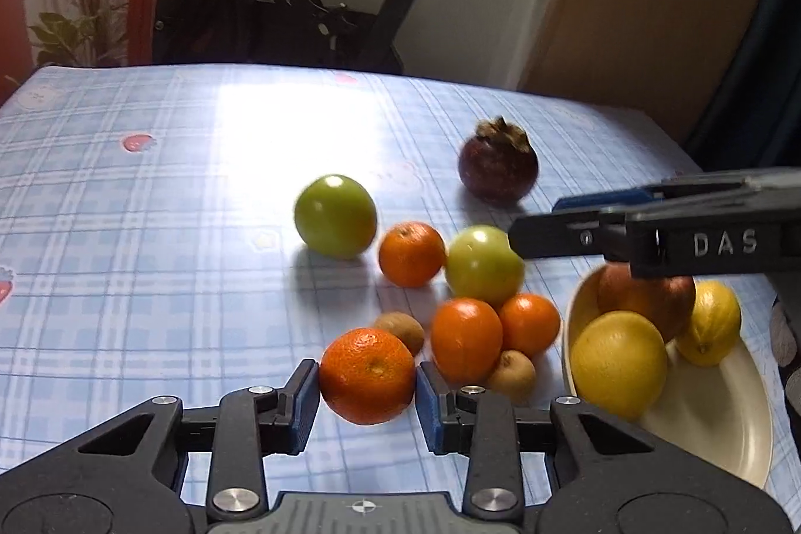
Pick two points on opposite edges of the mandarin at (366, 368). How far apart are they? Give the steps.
Physical size ≈ 3.4 cm
Edge pixels: (362, 327), (373, 424)
Size in pixels = √((373 − 362)² + (424 − 327)²) = 98 px
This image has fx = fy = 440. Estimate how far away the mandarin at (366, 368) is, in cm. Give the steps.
Depth = focal length × physical size / size in pixels = 440 × 3.4 / 98 = 15.3 cm
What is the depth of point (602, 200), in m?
0.186
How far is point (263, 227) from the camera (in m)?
0.264
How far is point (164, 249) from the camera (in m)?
0.238
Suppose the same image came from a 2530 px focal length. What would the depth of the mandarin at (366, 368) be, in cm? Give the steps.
Depth = focal length × physical size / size in pixels = 2530 × 3.4 / 98 = 87.8 cm
